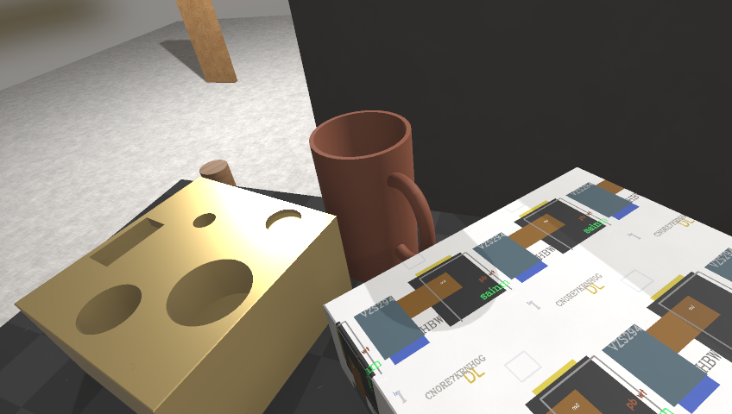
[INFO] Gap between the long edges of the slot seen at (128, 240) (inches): 0.8 in
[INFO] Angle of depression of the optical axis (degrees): 37°
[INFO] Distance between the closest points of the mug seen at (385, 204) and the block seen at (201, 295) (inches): 0.4 in
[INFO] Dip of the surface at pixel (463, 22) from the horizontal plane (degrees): 90°
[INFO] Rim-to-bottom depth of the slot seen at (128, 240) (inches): 0.3 in
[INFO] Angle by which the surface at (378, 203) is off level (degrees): 90°
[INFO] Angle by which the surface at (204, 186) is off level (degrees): 0°
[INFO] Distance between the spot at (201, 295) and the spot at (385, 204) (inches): 5.1 in
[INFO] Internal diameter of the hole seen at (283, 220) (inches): 1.0 in
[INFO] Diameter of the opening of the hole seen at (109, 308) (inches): 1.3 in
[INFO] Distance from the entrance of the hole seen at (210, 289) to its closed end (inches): 1.2 in
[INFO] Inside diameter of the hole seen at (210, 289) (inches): 1.9 in
